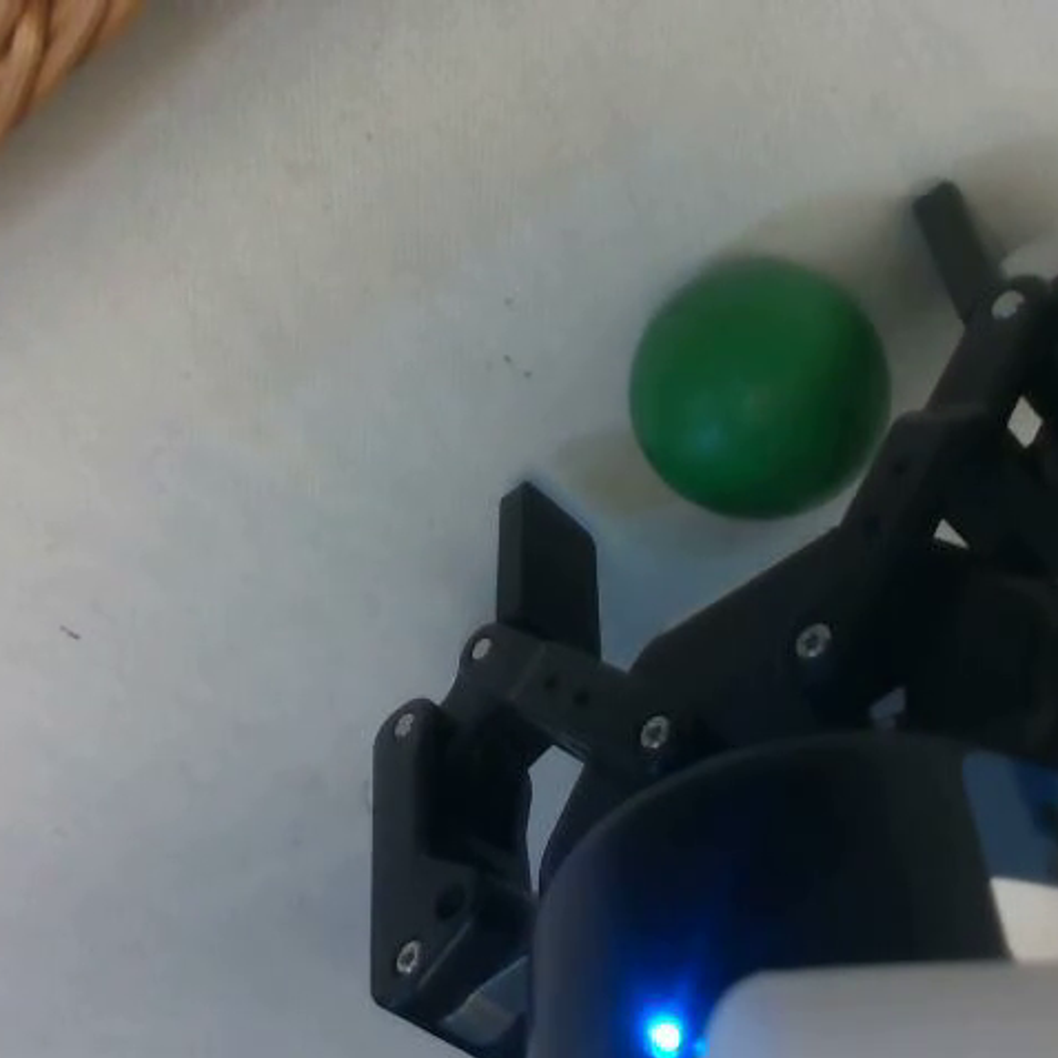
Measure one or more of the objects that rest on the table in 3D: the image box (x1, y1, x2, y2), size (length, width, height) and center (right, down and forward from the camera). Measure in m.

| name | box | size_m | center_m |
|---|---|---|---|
| green ball | [630, 260, 889, 517] | [0.041, 0.031, 0.041] | [0.038, -0.028, 0.226] |

